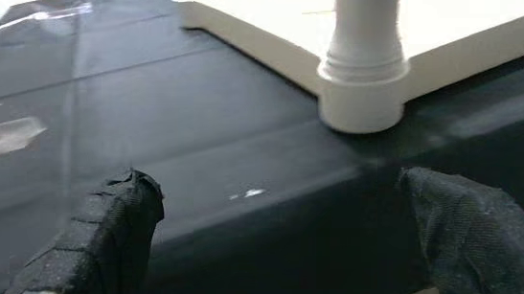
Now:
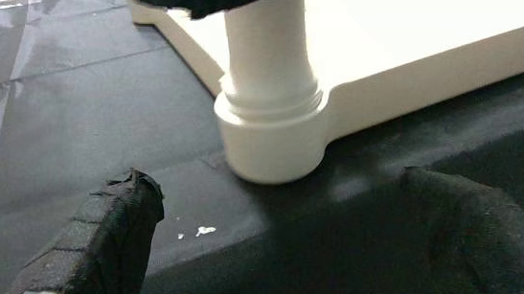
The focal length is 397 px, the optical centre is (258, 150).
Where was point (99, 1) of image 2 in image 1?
[143, 10]
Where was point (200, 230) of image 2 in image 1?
[249, 192]
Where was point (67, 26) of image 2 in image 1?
[117, 32]
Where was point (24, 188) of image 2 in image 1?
[99, 163]
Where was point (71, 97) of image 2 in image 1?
[128, 92]
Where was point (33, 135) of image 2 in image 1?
[100, 122]
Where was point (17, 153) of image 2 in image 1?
[89, 137]
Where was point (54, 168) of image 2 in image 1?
[122, 147]
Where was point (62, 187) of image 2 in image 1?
[131, 162]
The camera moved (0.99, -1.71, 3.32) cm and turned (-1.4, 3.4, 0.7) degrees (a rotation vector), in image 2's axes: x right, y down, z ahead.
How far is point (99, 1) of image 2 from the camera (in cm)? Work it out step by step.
Match in image 1: (143, 10)
Lens distortion: small
Corrected for the turn = (143, 10) rotated by (1.4, -3.4, -0.7) degrees = (114, -2)
Parallax in x = 114 - 99 = 15 px
Pixels from centre = 114 - 258 = -144 px
Depth = (focal length · move right - pixels from centre · move ahead) / parallax = (397 · 0.99 - (-144) · 3.32) / 15 = (393.03 - (-478.08)) / 15 = 871.11 / 15 = 58.1 cm
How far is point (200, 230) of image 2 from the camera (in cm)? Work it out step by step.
Match in image 1: (249, 192)
Lens distortion: small
Corrected for the turn = (249, 192) rotated by (1.4, -3.4, -0.7) degrees = (226, 183)
Parallax in y = 183 - 230 = -47 px
Pixels from centre = 183 - 150 = 33 px
Depth = (focal length · move down - pixels from centre · move ahead) / parallax = (397 · (-1.71) - 33 · 3.32) / (-47) = (-678.87 - 109.56) / (-47) = -788.43 / (-47) = 16.8 cm
